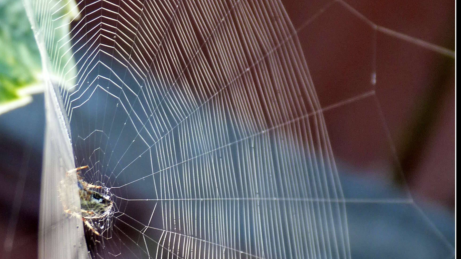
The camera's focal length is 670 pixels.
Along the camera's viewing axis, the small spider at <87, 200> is 19.8 cm out.
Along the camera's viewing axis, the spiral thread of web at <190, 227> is 17.2 cm out.
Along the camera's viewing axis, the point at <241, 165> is 16.1 cm out.
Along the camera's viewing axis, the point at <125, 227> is 20.7 cm out.
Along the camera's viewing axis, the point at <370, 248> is 18.4 cm out.
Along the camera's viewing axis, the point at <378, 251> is 18.4 cm out.
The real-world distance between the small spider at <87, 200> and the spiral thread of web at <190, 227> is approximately 4.0 cm.
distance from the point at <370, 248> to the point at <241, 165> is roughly 5.0 cm
